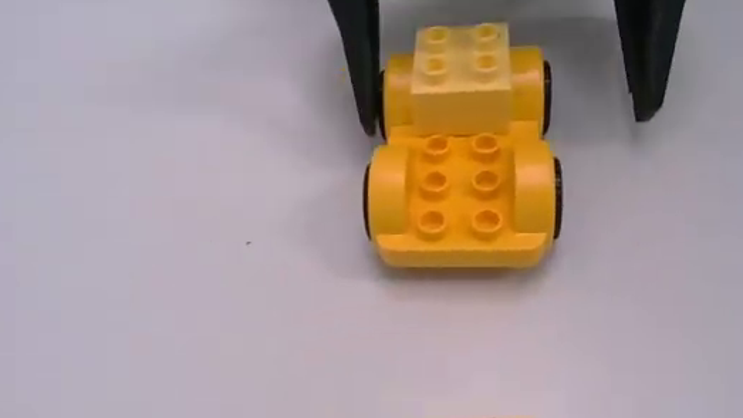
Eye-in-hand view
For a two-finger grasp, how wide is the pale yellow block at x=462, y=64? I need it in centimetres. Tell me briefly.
The breadth of the pale yellow block at x=462, y=64 is about 3.2 cm.
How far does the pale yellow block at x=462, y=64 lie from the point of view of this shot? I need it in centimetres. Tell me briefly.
The camera is separated from the pale yellow block at x=462, y=64 by 18.2 cm.
